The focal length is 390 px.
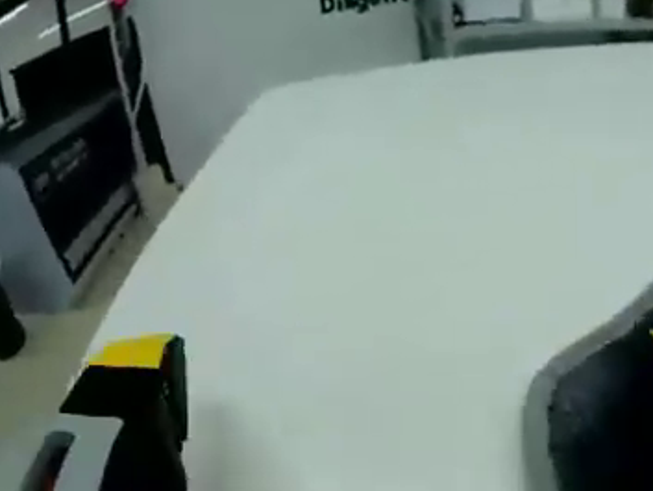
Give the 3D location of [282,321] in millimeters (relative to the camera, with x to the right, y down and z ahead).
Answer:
(-21, 35, 176)

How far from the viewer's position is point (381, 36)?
6.751 ft

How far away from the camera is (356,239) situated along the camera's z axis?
0.714ft

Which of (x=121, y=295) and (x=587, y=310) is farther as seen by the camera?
(x=121, y=295)

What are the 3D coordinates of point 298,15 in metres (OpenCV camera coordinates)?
(-0.209, -1.292, 1.981)

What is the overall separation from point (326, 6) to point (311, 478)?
91.92 inches

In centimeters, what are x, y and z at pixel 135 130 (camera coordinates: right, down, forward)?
(-114.1, -59.6, 203.7)

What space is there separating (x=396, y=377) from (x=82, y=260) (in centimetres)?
188.5

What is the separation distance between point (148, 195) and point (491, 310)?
236.4 centimetres

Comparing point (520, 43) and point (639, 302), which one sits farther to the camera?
point (520, 43)

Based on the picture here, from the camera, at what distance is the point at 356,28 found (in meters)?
2.031

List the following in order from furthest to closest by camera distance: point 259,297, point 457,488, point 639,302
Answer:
point 259,297, point 639,302, point 457,488

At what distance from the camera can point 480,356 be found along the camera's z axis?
0.438 feet

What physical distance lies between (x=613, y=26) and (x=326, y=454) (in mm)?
2432

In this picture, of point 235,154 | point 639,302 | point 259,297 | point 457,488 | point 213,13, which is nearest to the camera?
point 457,488

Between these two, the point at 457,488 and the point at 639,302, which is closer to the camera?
the point at 457,488

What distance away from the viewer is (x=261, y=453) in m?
0.122

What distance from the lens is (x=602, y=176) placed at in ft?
0.674

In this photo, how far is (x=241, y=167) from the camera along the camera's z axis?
14.01 inches

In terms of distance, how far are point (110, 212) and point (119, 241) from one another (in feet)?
0.595

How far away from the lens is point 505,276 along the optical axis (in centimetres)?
16.3

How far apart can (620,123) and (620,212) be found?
15.9 cm

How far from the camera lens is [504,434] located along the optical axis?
10.5 centimetres
